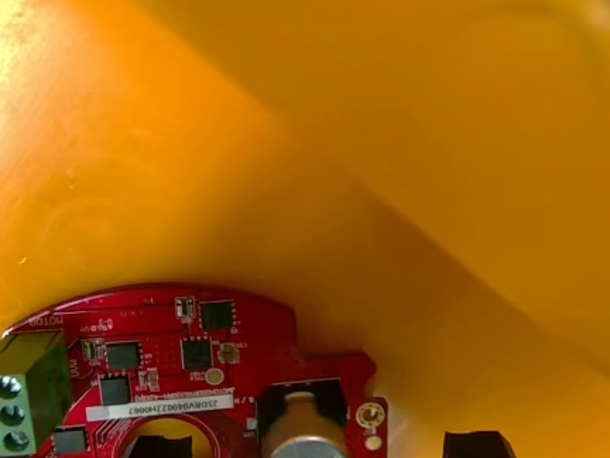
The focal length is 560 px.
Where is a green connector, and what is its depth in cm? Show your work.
Pixel: (36, 389)
Edge pixels: (36, 332), (36, 451)
Span in pixels = 451 − 332 = 119 px
Actual span ≈ 2.0 cm
Depth = focal length × actual span / span in pixels = 560 × 2.0 / 119 = 9.4 cm
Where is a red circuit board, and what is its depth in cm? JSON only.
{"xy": [260, 344], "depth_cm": 11.0}
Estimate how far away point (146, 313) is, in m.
0.105
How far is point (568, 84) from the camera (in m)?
0.101
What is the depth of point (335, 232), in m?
0.106
